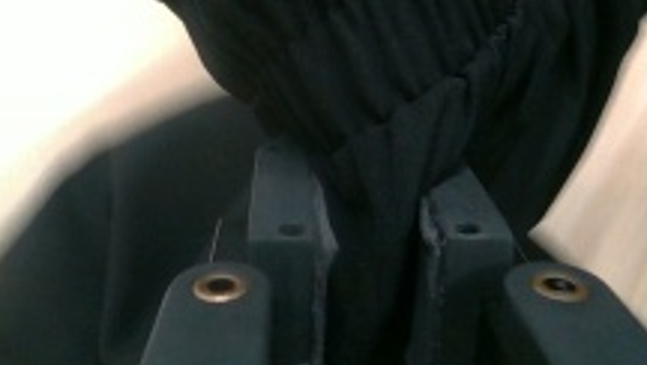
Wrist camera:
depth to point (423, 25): 98 mm.
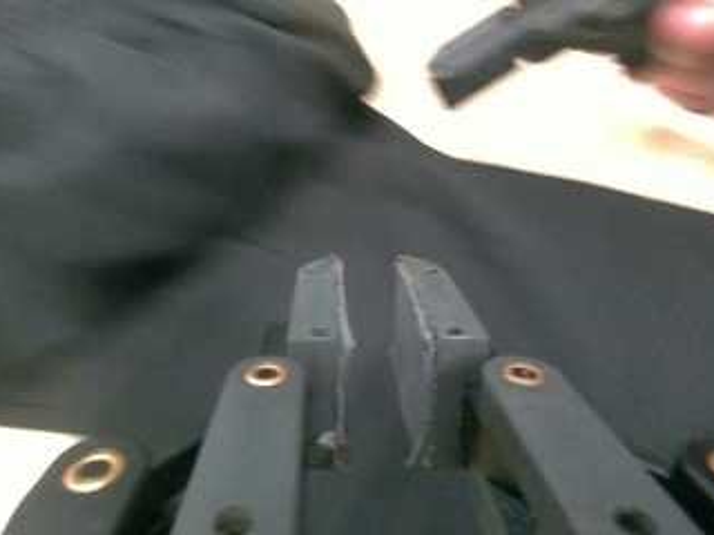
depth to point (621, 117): 283 mm.
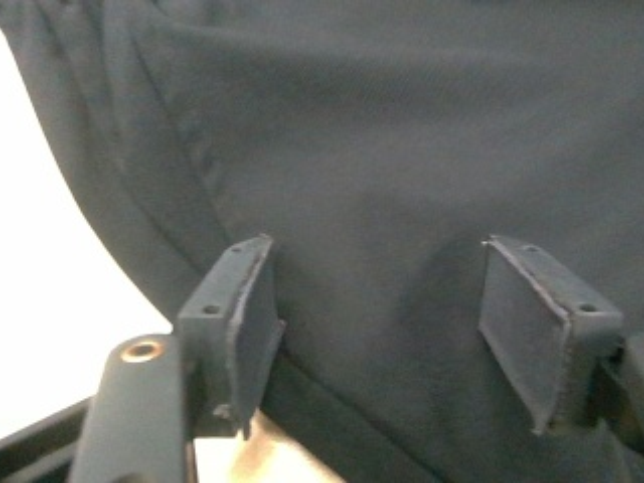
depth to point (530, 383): 81 mm.
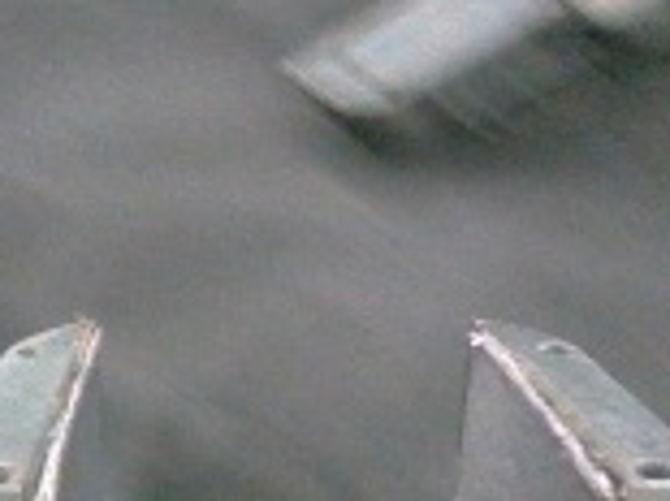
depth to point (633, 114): 215 mm.
